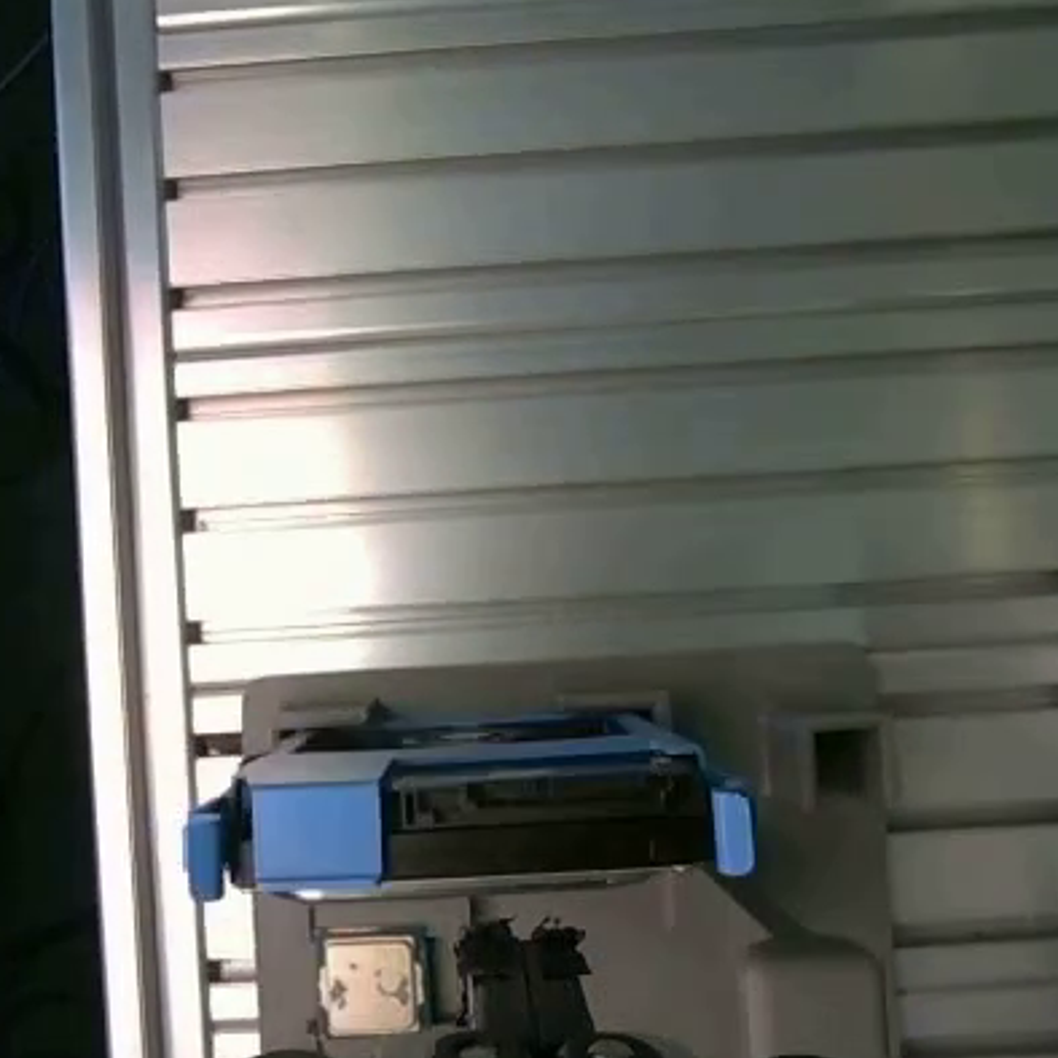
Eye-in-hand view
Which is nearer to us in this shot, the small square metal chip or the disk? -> The disk.
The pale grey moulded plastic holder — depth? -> 36.1 cm.
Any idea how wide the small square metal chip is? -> 3.5 cm.
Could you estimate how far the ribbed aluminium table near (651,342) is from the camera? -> 37.0 cm.
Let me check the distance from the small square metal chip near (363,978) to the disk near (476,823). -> 15.9 cm.
